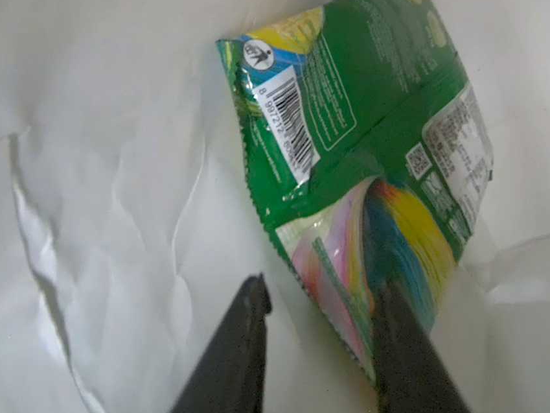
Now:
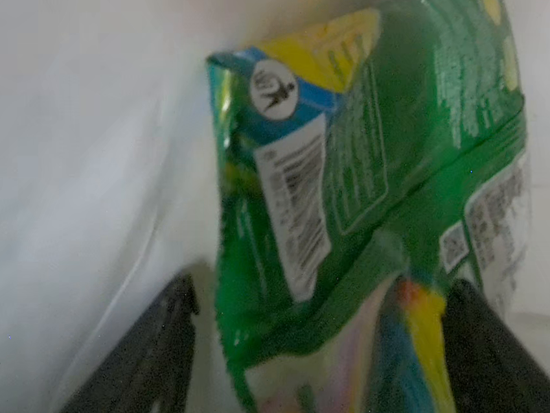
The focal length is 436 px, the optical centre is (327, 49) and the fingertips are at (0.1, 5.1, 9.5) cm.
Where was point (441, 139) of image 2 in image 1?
[390, 86]
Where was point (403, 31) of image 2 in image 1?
[342, 15]
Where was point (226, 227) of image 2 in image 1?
[245, 138]
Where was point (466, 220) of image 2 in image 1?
[424, 141]
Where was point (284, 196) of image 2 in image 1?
[276, 115]
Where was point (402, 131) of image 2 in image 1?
[358, 83]
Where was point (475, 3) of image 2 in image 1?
out of view
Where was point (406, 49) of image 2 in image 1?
[347, 27]
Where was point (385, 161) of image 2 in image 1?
[350, 104]
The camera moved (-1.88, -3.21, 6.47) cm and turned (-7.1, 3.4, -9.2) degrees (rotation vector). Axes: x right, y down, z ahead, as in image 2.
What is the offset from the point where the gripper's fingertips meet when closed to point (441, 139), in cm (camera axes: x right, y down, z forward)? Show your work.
Same point in image 1: (390, 86)
Lens distortion: small
With the camera's turn undone = (390, 86) rotated by (7.1, -3.4, 9.2) degrees = (361, 39)
Shift in y = 39 − 139 = -100 px
Pixels from centre = 39 − 49 = -10 px
Depth = (focal length × move down − pixels from centre × move ahead) / shift = (436 × (-3.21) − (-10) × 6.47) / (-100) = (-1399.56 − (-64.7)) / (-100) = -1334.86 / (-100) = 13.3 cm
Right of the camera ≈ 3.5 cm
Down from the camera ≈ 2.6 cm
From the fingertips = (right, down, depth) − fingertips = (3.5, 2.6, 13.3) − (0.1, 5.1, 9.5) = (3.4, -2.5, 3.8) cm
Between the fingers? no
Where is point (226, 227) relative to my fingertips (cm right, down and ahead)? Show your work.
Same point in image 1: (245, 138)
Lens distortion: small
With the camera's turn undone = (245, 138) rotated by (7.1, -3.4, 9.2) degrees = (211, 68)
Shift in y = 68 − 227 = -159 px
Pixels from centre = 68 − 49 = 19 px
Depth = (focal length × move down − pixels from centre × move ahead) / shift = (436 × (-3.21) − 19 × 6.47) / (-159) = (-1399.56 − 122.93) / (-159) = -1522.49 / (-159) = 9.6 cm
Right of the camera ≈ -2.2 cm
Down from the camera ≈ 3.6 cm
From the fingertips = (right, down, depth) − fingertips = (-2.2, 3.6, 9.6) − (0.1, 5.1, 9.5) = (-2.3, -1.5, 0.1) cm
Between the fingers? maybe
